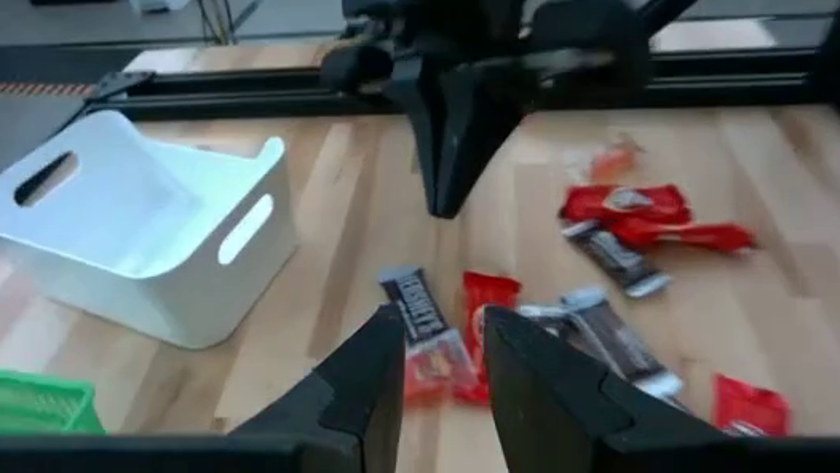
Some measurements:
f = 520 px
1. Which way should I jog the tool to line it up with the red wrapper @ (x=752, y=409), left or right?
right
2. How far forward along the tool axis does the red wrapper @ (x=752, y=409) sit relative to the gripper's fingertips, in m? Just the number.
0.111
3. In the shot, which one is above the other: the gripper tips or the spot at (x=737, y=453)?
the gripper tips
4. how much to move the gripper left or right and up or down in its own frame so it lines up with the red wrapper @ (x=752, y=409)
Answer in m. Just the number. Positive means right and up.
[0.164, -0.110]
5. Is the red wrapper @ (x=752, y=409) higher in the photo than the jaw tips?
no
